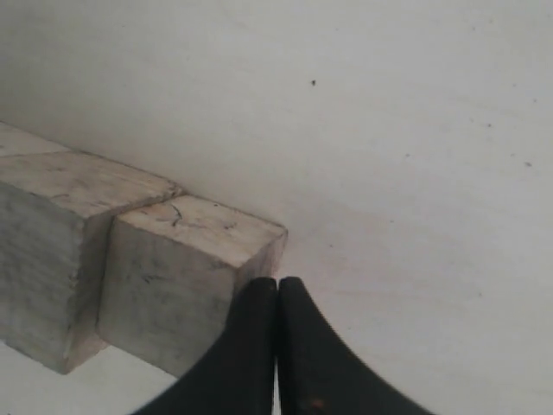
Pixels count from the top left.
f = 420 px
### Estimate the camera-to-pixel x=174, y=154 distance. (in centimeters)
About 15.6 cm

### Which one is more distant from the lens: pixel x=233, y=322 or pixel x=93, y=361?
Pixel x=93, y=361

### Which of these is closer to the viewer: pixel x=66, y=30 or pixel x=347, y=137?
Pixel x=347, y=137

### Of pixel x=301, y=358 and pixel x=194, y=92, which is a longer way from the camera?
Pixel x=194, y=92

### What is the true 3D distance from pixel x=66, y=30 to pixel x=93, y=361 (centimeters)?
About 13.8 cm

